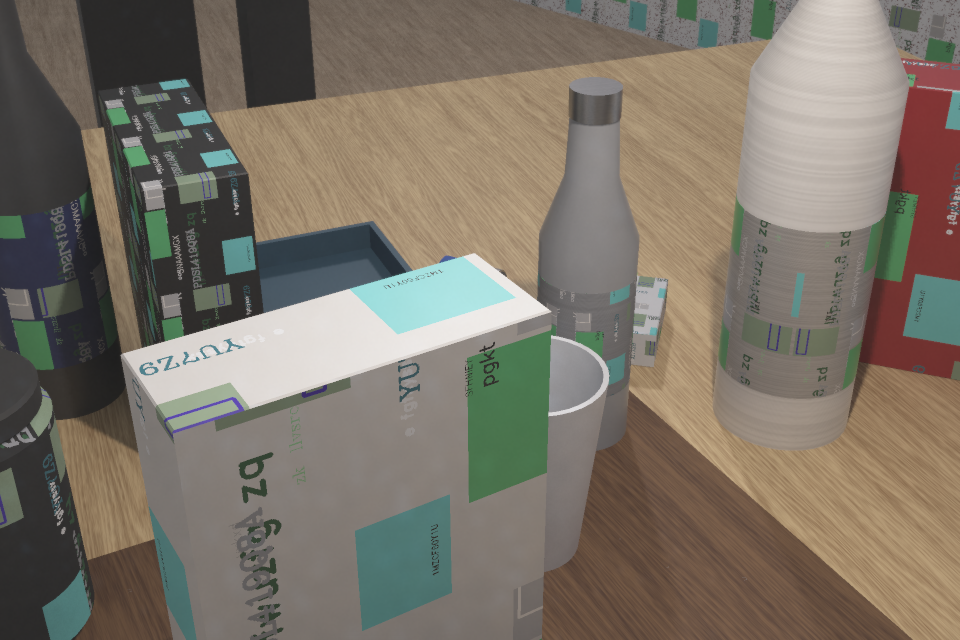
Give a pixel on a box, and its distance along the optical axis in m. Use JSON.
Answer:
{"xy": [180, 211], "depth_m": 0.662}

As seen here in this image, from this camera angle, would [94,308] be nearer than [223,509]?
No

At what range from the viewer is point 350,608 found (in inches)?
19.25

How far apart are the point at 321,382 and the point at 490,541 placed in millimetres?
127

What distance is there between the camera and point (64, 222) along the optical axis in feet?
2.43

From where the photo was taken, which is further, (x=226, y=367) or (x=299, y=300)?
(x=299, y=300)

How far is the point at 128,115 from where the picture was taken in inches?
29.23

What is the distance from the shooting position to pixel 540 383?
49.0 centimetres

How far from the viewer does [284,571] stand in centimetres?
46.1

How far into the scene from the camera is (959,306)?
2.663ft

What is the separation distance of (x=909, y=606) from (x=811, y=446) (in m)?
0.14

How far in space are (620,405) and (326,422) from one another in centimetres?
35.2

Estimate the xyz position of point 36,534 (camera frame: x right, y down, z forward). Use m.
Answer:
(-0.213, 0.103, 0.579)

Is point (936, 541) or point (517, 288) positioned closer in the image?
point (517, 288)

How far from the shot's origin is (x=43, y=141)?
0.72 metres

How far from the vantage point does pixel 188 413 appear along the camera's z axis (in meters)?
0.41

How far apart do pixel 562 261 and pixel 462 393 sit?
0.811 feet

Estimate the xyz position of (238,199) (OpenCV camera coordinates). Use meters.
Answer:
(-0.134, -0.067, 0.673)
